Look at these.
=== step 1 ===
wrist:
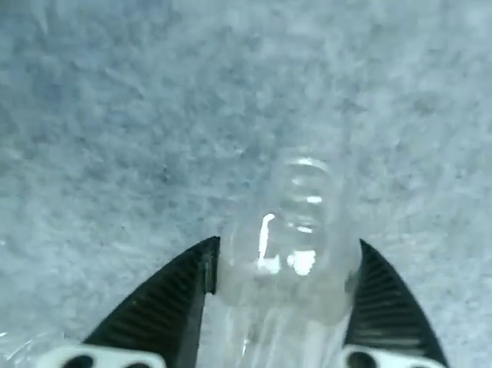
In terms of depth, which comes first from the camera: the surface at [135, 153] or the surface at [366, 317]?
the surface at [366, 317]
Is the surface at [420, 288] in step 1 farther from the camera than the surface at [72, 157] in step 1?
yes
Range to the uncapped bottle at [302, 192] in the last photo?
112 mm
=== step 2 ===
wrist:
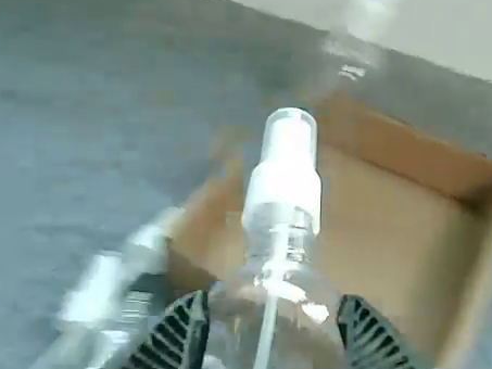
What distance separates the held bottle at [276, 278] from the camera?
113 mm
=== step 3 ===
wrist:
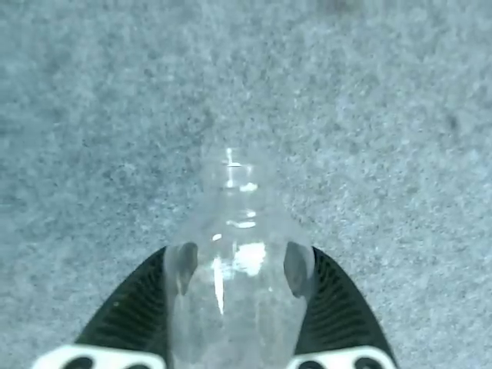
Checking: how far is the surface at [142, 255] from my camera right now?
154 mm
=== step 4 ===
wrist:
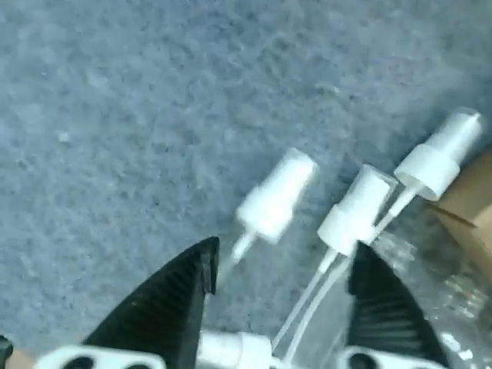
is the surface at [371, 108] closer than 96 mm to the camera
no
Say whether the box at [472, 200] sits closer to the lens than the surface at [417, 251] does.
yes
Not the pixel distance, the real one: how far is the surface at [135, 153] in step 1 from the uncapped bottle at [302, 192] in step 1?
55 mm
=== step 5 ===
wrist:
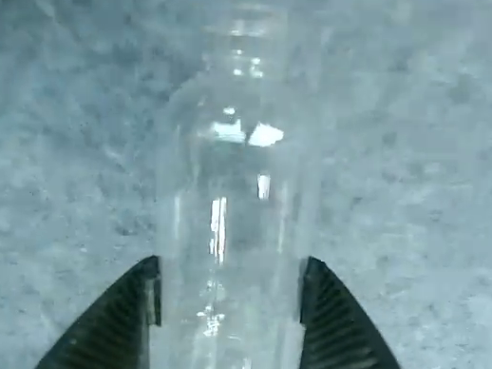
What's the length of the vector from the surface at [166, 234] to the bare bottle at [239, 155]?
38 mm
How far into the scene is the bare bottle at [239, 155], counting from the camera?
131 mm
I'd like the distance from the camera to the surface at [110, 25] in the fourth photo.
164 mm
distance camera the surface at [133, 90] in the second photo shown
389 mm
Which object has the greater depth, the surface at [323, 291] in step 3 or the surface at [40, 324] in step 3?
the surface at [40, 324] in step 3
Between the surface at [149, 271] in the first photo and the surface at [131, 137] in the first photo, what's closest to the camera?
the surface at [131, 137] in the first photo
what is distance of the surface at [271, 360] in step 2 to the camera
111 mm
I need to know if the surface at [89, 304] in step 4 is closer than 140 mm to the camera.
no
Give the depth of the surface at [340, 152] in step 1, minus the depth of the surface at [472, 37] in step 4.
-52 mm
